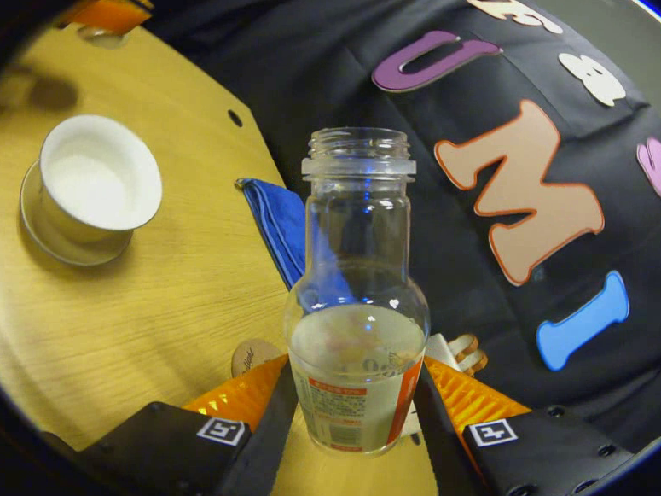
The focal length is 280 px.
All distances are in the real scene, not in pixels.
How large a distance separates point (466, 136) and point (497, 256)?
1.004ft

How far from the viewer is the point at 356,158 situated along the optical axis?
0.279 feet

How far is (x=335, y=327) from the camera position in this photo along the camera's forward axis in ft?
0.300

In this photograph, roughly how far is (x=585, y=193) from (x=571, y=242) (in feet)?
0.454

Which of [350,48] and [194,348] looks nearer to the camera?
[194,348]

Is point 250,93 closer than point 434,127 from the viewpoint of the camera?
No

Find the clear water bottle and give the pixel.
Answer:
[356, 302]

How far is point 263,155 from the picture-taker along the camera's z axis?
0.635 m

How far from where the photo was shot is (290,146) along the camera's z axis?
25.51 inches

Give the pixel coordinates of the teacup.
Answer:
[91,183]

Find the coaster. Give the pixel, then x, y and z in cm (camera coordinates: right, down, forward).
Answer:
[251, 356], at (-7.8, 11.6, 23.4)

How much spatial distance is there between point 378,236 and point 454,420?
0.279ft

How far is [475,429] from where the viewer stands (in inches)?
2.38

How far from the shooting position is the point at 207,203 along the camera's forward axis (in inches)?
13.32

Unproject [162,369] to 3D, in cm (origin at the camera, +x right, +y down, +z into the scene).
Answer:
(-12.6, 10.0, 15.3)

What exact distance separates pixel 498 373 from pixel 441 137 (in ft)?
2.052

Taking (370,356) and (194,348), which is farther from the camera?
(194,348)

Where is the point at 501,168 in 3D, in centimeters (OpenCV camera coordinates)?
(36.0, -19.2, 47.2)

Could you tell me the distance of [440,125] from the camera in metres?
0.517

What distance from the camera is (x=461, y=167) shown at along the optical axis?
503 millimetres
